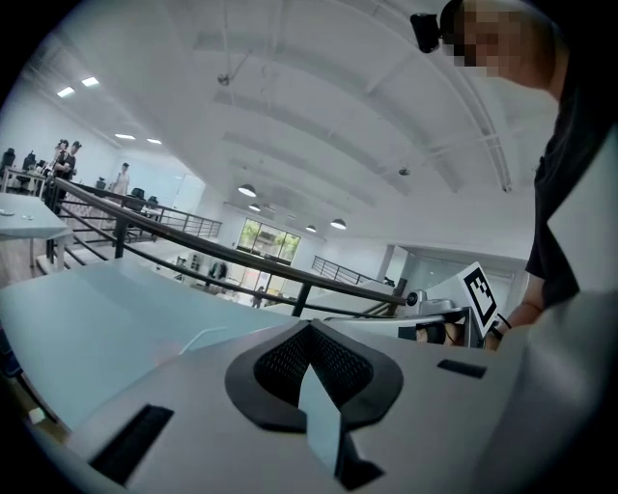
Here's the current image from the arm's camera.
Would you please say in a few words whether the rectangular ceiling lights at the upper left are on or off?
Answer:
They are switched on
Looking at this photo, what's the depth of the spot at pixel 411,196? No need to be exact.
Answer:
about 3.7 meters
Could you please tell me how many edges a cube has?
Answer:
A cube has 12 edges.
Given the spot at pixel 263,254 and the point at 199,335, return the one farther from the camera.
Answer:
the spot at pixel 263,254
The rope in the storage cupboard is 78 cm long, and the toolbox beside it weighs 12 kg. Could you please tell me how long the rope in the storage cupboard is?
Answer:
The rope in the storage cupboard is 78 cm long.
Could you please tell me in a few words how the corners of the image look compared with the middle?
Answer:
Much darker, nearly black
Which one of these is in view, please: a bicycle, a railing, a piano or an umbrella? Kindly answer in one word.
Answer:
Railing
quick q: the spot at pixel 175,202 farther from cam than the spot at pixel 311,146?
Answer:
yes
